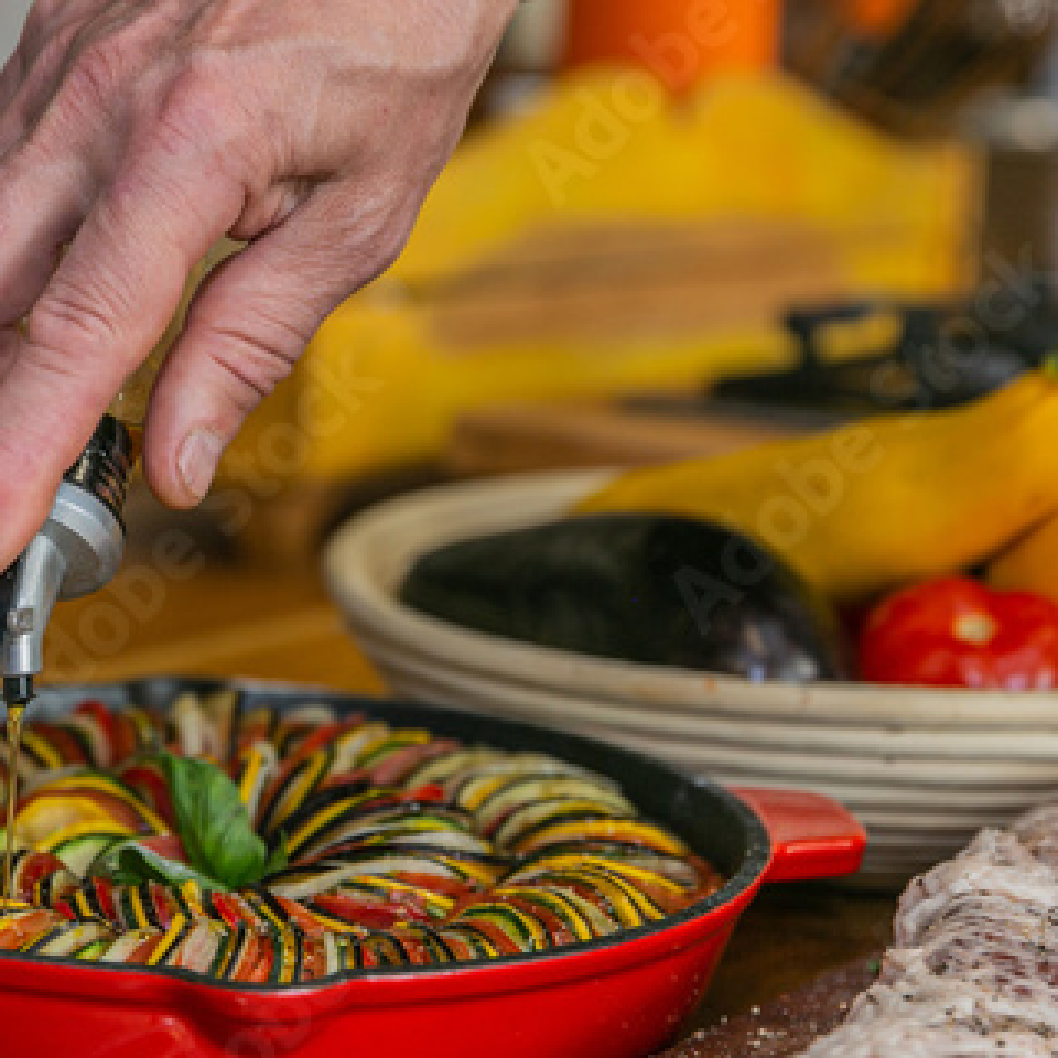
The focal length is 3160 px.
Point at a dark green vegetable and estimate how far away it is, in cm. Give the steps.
Position in the image: (636, 596)
Opposite edges: (414, 567), (838, 626)
Size in pixels = sqrt((838 - 414)^2 + (626 - 567)^2) = 428 px
Physical size: about 14.5 cm
Distance from the camera = focal length * physical size / size in pixels = 3160 * 14.5 / 428 = 107.1 cm
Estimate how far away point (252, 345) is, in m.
0.834
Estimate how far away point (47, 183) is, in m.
0.826
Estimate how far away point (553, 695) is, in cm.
101.9
